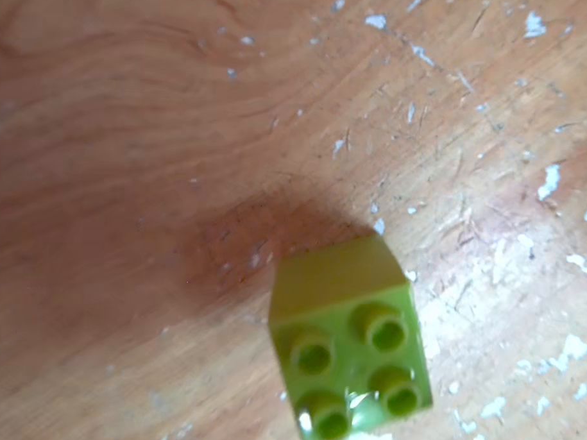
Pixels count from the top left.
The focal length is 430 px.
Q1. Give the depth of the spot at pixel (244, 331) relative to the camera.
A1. ~14 centimeters.

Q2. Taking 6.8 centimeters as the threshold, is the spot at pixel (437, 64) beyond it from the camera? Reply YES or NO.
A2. YES.

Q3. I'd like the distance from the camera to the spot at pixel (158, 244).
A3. ~13 centimeters.

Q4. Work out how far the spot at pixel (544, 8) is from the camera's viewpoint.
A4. ~11 centimeters.

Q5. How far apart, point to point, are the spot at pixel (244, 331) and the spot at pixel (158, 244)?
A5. ~3 centimeters.

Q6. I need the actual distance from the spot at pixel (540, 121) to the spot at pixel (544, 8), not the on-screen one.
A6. ~3 centimeters.

